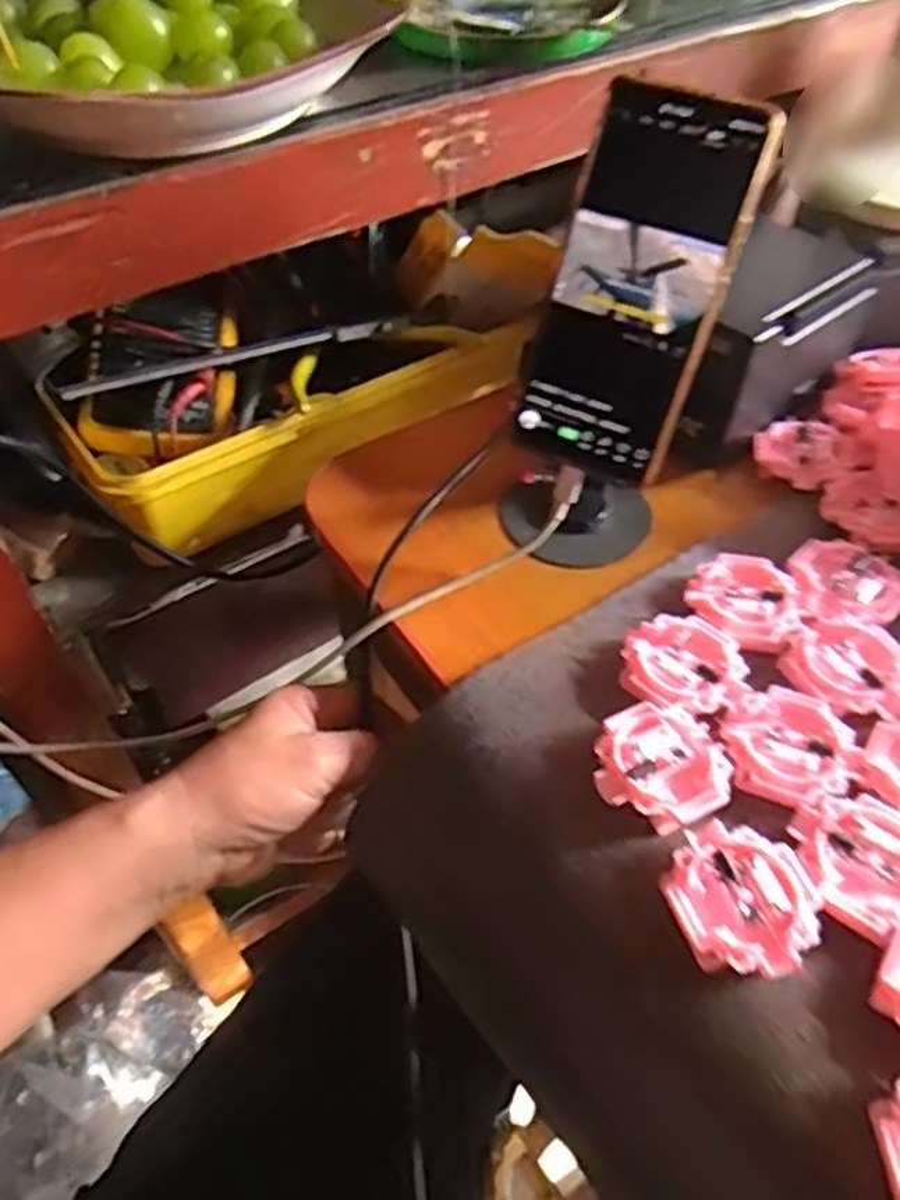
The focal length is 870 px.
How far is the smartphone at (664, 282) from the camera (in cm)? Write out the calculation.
Opposite edges: (702, 92), (583, 469)
Real size across the line of sight: about 17.9 cm
Size in the image = sqrt((702 - 583)^2 + (469 - 92)^2) = 395 px
Distance from the camera = focal length * real size / size in the image = 870 * 17.9 / 395 = 39.4 cm
